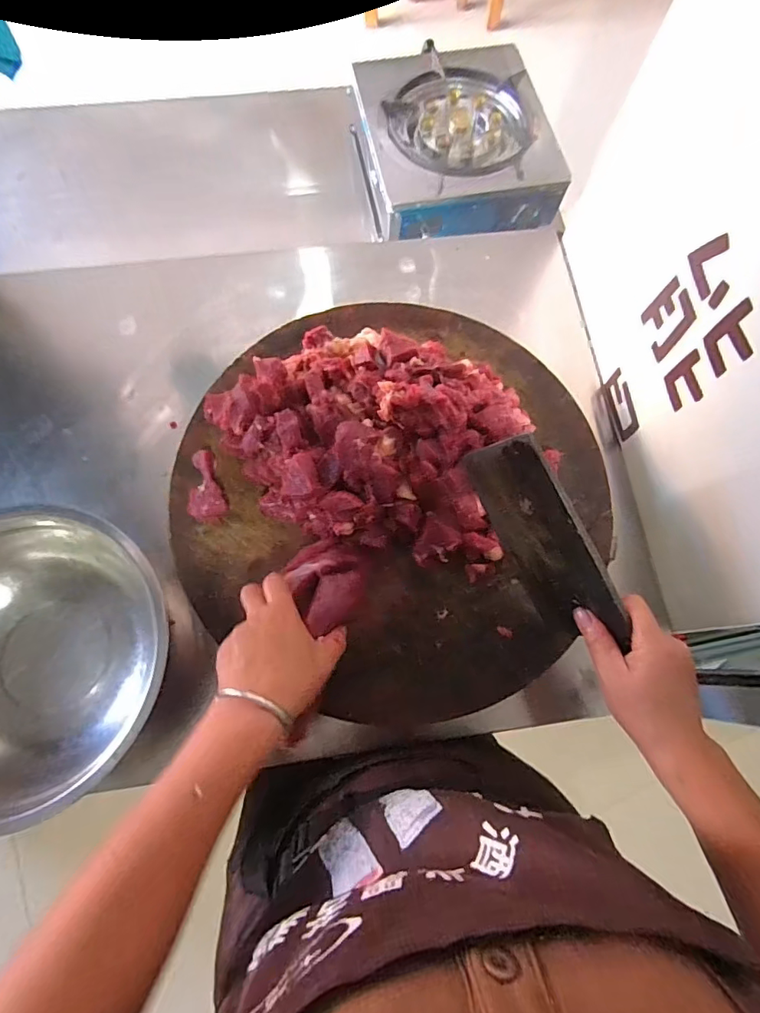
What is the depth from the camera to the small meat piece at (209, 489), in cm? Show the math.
Opposite edges: (195, 453), (216, 521)
Physical size across the line of sight ≈ 7.0 cm
Size in pixels = √((216 − 195)² + (521 − 453)²) = 71 px
Focal length ≈ 480 px
Depth = focal length × physical size ÷ size in pixels = 480 × 7.0 ÷ 71 = 47.3 cm
